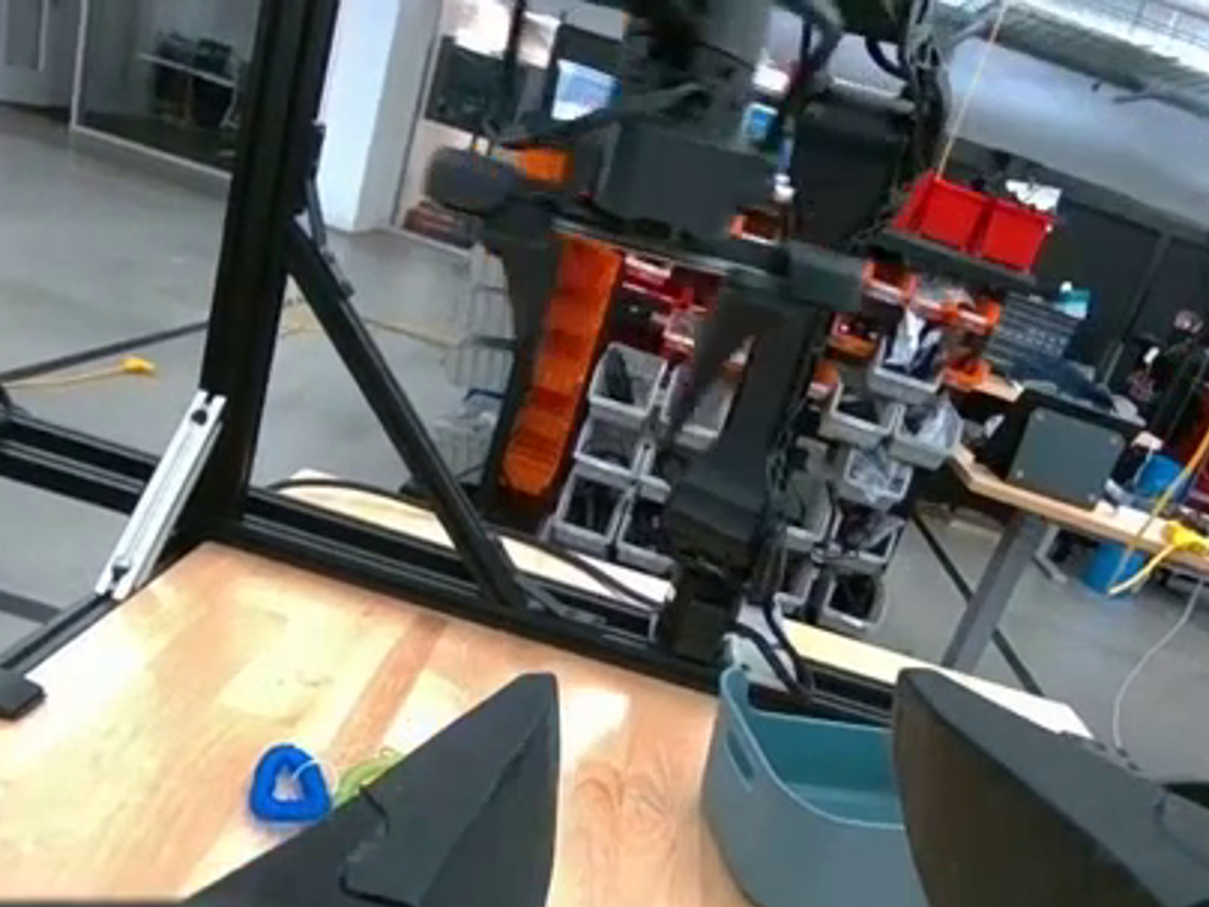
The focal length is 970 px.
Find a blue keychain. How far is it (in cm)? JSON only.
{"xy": [285, 761], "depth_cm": 48.4}
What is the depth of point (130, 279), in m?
3.982
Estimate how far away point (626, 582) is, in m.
0.818
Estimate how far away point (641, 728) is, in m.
0.639
